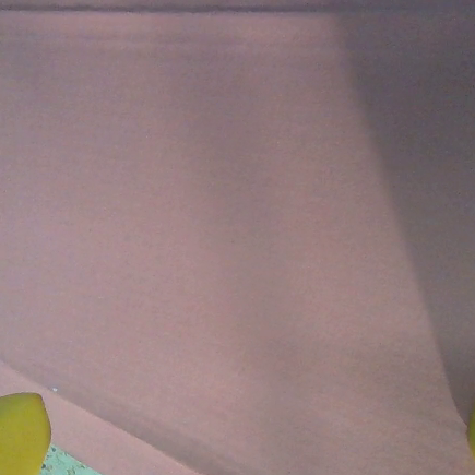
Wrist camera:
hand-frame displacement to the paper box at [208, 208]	Left 1.4 centimetres / up 3.1 centimetres / forward 4.6 centimetres
